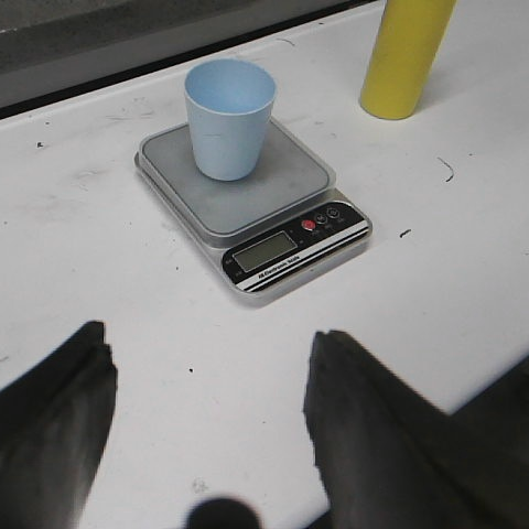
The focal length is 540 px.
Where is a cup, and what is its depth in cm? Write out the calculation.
Pixel: (231, 93)
Endpoints: (230, 58), (230, 180)
Size in the image = 180 - 58 = 122 px
True size ~ 10.1 cm
Distance from the camera = focal length * true size / size in the image = 540 * 10.1 / 122 = 44.7 cm
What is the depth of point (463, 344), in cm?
42.4
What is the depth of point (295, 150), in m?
0.511
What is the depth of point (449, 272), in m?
0.470
